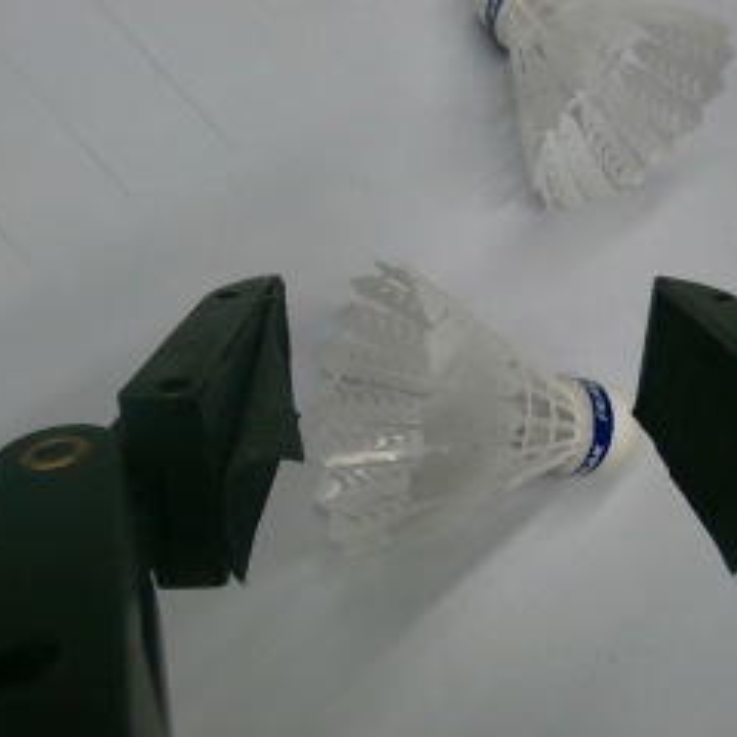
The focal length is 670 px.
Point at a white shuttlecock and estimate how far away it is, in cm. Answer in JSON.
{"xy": [581, 72], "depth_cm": 16.8}
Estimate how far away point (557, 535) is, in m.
0.179
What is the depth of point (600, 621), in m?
0.176
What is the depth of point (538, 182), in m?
0.201
